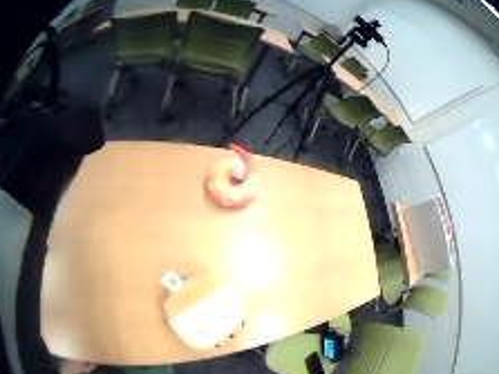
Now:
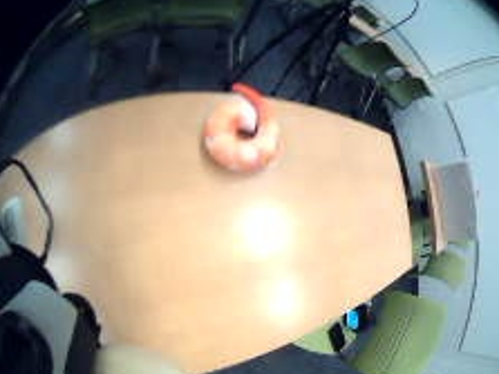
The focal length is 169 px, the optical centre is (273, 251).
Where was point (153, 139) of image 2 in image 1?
[168, 175]
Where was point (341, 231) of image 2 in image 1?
[307, 258]
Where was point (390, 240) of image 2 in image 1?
[356, 269]
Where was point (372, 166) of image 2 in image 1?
[339, 207]
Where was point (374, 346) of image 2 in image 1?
[354, 373]
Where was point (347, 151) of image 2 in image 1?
[316, 195]
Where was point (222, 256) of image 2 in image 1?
[210, 268]
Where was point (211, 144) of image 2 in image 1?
[211, 186]
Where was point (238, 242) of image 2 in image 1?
[223, 259]
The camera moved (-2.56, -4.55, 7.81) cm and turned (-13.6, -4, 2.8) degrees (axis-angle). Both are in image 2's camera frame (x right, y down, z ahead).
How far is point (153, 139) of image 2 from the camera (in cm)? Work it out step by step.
In image 1: (168, 175)
Lens distortion: too large to triangulate
Estimated depth ≈ 18.5 cm
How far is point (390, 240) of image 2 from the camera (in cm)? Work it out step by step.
In image 1: (356, 269)
Lens distortion: too large to triangulate
Estimated depth ≈ 41.3 cm
